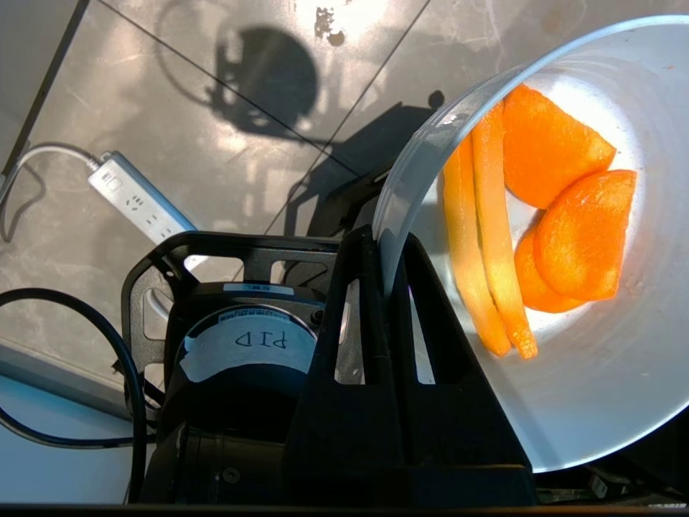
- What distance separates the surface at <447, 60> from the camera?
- 71.2 centimetres
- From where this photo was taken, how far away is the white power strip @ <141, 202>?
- 72.5 centimetres
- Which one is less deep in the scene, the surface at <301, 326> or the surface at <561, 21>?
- the surface at <301, 326>
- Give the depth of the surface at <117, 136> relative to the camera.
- 70.3 centimetres
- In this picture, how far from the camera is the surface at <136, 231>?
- 77.5 centimetres
